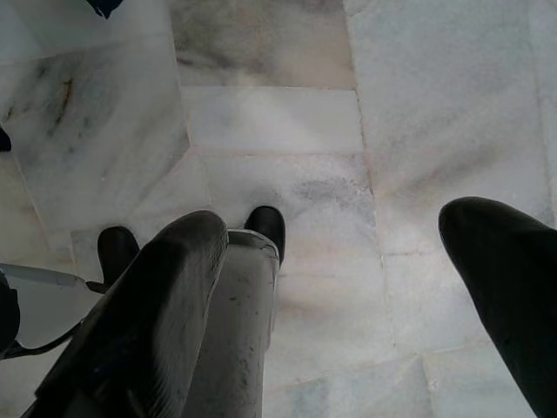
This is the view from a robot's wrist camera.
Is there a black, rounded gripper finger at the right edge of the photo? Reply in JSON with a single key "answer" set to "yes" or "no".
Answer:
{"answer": "yes"}
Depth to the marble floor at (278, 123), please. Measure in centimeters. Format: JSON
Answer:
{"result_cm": 60.6}
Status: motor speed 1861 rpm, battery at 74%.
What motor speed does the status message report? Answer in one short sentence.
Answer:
The reported motor speed is 1861 rpm.
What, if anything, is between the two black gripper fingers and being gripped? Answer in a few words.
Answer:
Nothing; the gripper is open.
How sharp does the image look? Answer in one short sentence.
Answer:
The image looks somewhat soft and grainy.
